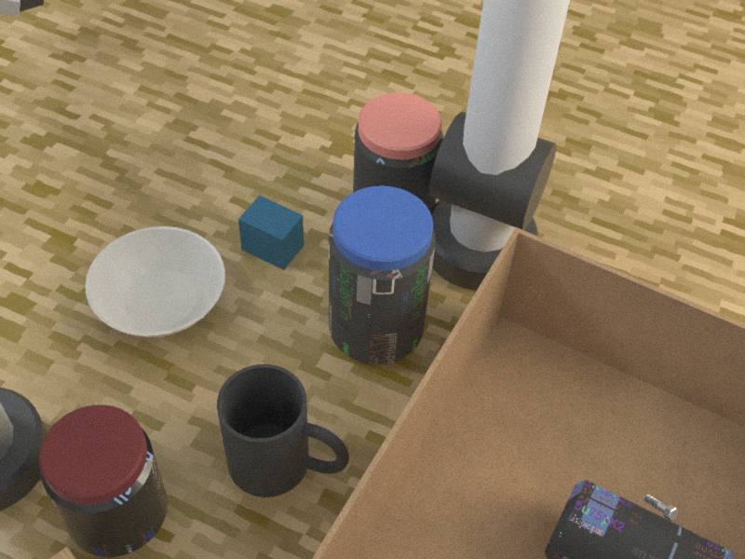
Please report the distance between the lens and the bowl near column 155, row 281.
It's 895 mm away.

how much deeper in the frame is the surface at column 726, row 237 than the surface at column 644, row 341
About 147 mm.

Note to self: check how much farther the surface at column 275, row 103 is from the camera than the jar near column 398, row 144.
Around 204 mm deeper.

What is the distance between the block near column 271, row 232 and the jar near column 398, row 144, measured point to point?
141 mm

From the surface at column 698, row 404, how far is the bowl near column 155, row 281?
I'd say 496 mm.

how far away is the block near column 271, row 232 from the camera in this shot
883 mm, roughly.

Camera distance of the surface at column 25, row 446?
Depth: 754 mm.

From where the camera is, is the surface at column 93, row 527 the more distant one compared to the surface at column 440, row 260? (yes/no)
no

